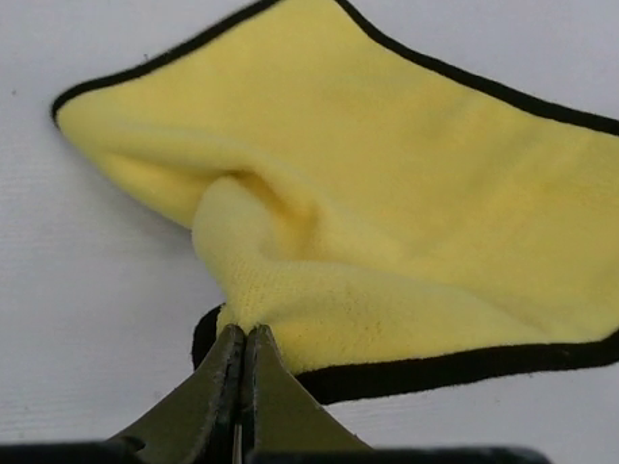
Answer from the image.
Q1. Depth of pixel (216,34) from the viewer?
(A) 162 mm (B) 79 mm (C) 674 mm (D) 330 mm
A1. D

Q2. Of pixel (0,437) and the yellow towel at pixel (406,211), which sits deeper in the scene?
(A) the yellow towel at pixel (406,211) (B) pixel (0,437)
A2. A

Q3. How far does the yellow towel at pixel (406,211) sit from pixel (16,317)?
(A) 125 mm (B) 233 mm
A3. B

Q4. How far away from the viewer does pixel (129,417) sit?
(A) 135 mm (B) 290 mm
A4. B

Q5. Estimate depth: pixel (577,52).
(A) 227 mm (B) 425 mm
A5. B

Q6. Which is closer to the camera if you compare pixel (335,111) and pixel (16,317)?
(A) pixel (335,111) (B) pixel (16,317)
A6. B

